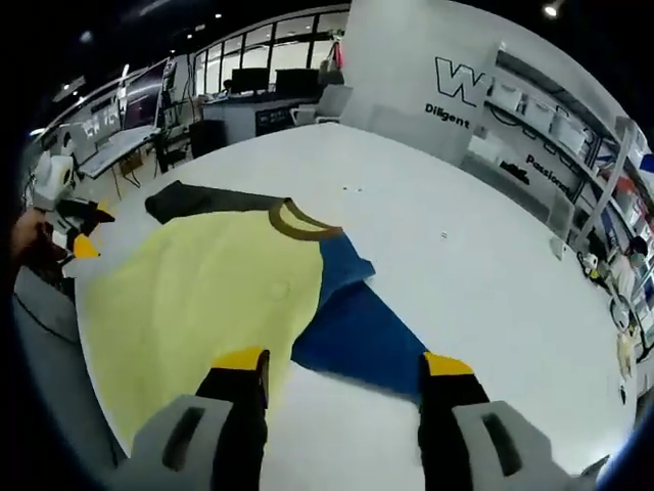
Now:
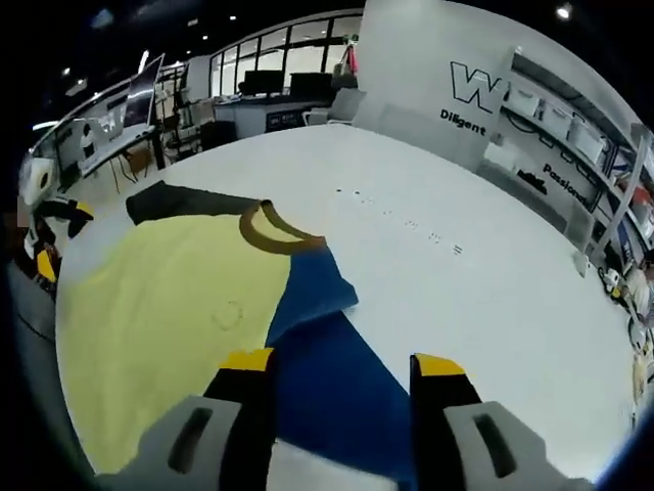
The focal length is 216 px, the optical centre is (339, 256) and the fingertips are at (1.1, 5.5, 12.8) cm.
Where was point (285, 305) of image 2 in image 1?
[322, 278]
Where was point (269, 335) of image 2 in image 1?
[320, 300]
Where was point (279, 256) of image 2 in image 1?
[309, 242]
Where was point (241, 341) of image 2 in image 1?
[293, 308]
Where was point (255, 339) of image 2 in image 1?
[304, 305]
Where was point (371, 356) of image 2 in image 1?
[390, 314]
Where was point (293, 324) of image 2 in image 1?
[332, 292]
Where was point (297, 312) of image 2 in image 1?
[333, 283]
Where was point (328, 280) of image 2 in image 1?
[350, 259]
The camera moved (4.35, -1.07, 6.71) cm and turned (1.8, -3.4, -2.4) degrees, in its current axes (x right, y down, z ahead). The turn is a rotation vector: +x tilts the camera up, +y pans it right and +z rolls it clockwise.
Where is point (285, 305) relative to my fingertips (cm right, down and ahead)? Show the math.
In image 1: (322, 278)
Lens distortion: small
Corrected for the turn = (322, 278) rotated by (-1.8, 3.4, 2.4) degrees = (334, 284)
Shift in x = 334 - 285 = 49 px
Pixels from centre = 334 - 339 = -5 px
Depth = (focal length * move right - pixels from centre * move ahead) / shift = (216 * 4.35 - (-5) * 6.71) / 49 = (939.6 - (-33.55)) / 49 = 973.15 / 49 = 19.9 cm
Right of the camera: about -5.1 cm
Down from the camera: about 4.7 cm
From the fingertips = (right, down, depth) - fingertips = (-5.1, 4.7, 19.9) - (1.1, 5.5, 12.8) = (-6.2, -0.8, 7.1) cm
Would closing now pinch that exact spot? no
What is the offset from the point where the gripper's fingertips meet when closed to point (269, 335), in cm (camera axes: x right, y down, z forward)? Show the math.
In image 1: (320, 300)
Lens distortion: too large to triangulate
Depth: about 16.8 cm
Right of the camera: about -5.9 cm
Down from the camera: about 6.7 cm
From the fingertips = (right, down, depth) - fingertips = (-5.9, 6.7, 16.8) - (1.1, 5.5, 12.8) = (-7.0, 1.2, 4.0) cm
Would closing now pinch that exact spot? no
